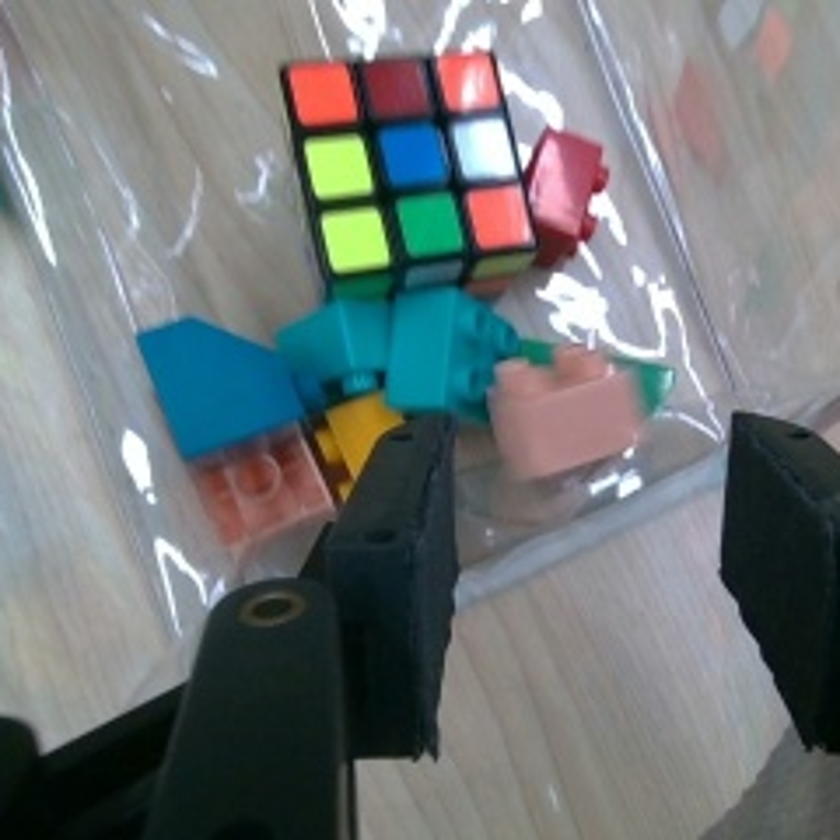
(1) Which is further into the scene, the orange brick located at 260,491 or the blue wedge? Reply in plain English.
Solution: The more distant is the orange brick.
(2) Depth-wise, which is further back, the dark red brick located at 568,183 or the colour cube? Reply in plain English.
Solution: That's the dark red brick.
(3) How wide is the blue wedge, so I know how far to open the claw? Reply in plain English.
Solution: My estimate is 28 mm.
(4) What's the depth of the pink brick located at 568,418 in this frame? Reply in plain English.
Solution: I'd say 201 mm.
